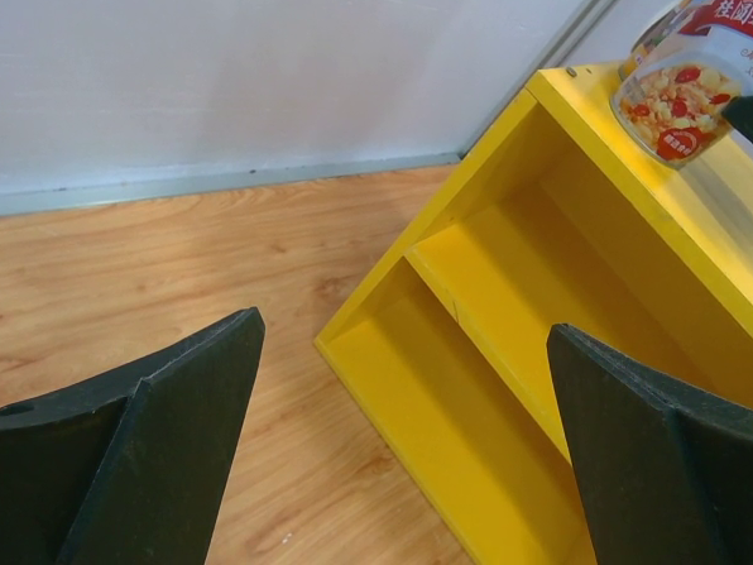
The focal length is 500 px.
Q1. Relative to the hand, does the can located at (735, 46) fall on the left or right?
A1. My answer: right.

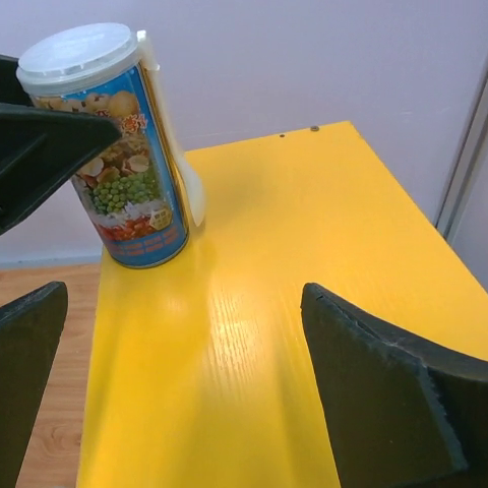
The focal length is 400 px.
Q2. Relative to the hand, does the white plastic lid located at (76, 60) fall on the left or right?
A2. My answer: left.

